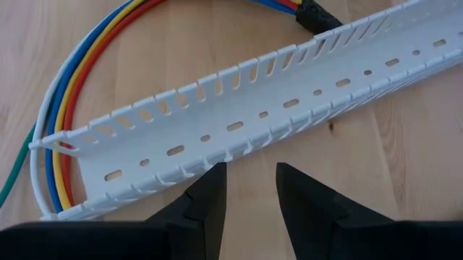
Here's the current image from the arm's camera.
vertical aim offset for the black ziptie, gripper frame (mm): up by 77
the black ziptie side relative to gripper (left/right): right
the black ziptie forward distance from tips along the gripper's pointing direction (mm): 128
